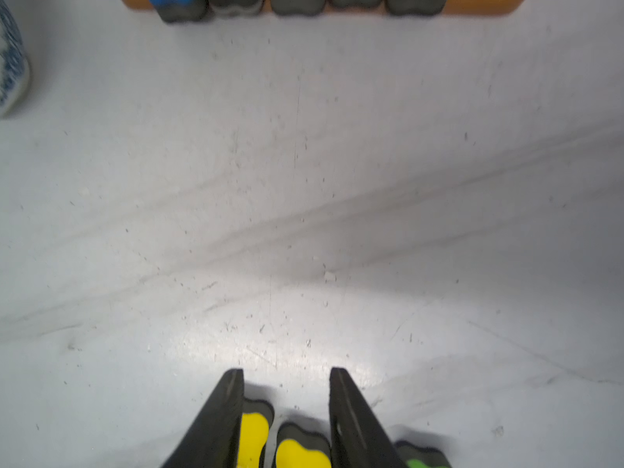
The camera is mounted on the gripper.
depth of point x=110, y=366 19.2 centimetres
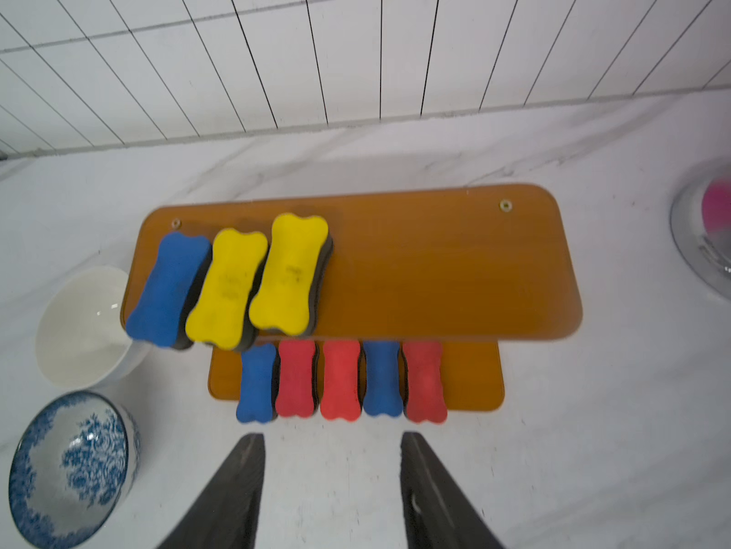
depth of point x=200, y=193 41.4 centimetres
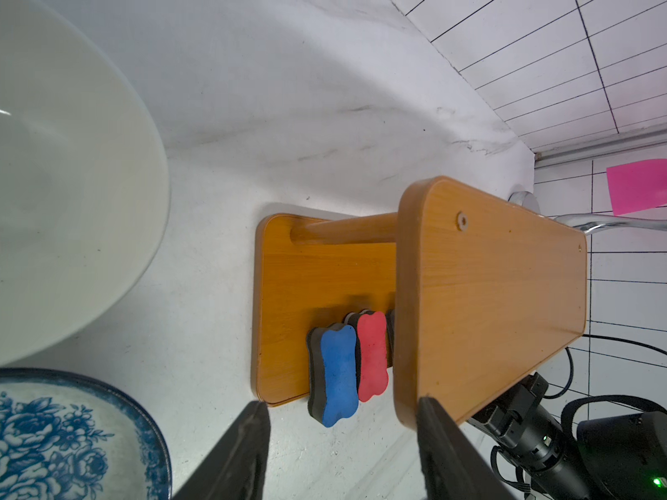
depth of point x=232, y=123 20.0 centimetres
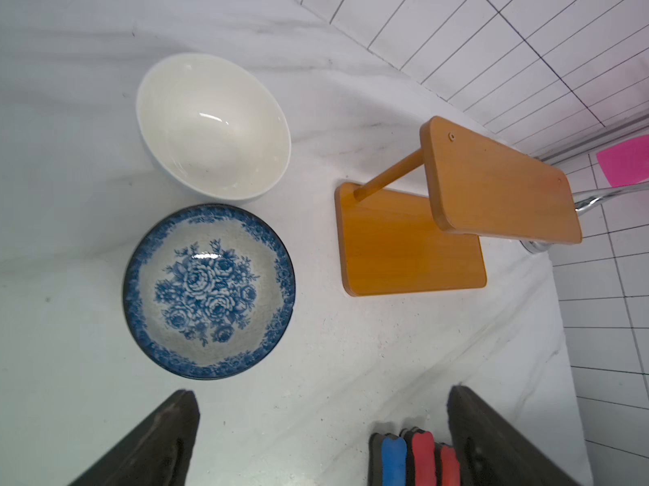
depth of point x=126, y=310 16.1 centimetres
